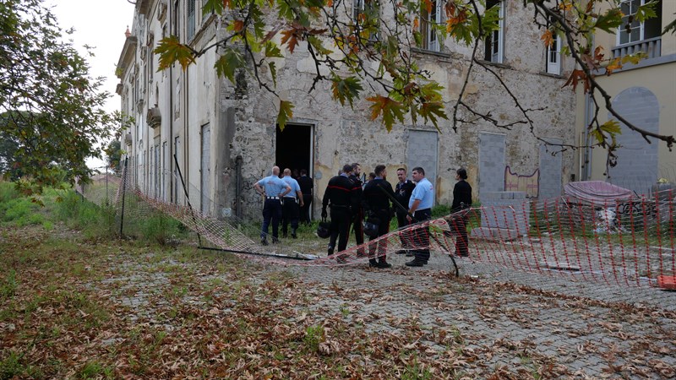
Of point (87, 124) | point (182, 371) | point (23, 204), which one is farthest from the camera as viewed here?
point (23, 204)

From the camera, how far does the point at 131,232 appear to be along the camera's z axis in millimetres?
11977

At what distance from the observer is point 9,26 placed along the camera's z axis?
8422mm

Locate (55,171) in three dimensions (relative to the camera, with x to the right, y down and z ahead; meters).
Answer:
(-5.12, -0.34, 9.55)

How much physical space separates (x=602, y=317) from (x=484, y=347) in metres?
1.98

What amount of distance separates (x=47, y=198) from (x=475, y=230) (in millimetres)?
22374

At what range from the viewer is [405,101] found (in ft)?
9.93

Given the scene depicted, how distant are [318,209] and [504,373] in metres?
11.0

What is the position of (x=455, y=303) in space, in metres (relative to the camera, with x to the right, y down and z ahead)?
(1.40, 1.36, 6.32)

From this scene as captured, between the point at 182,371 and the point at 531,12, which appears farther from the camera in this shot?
the point at 531,12

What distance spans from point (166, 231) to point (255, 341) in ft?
23.1

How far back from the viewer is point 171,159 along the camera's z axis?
20391 mm

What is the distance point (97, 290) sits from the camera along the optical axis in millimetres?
6754

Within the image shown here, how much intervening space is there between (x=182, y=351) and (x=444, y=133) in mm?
13220

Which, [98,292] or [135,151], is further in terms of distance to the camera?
[135,151]

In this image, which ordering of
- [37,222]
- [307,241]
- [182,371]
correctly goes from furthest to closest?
[37,222] > [307,241] > [182,371]

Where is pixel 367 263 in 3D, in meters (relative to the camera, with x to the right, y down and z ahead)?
(0.51, 1.28, 9.23)

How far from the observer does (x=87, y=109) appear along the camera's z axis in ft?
32.4

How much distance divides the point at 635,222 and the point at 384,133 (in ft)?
23.3

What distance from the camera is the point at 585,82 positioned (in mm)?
2623

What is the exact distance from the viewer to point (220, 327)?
5.18 m

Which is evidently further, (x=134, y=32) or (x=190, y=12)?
(x=134, y=32)

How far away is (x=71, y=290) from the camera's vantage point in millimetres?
6637
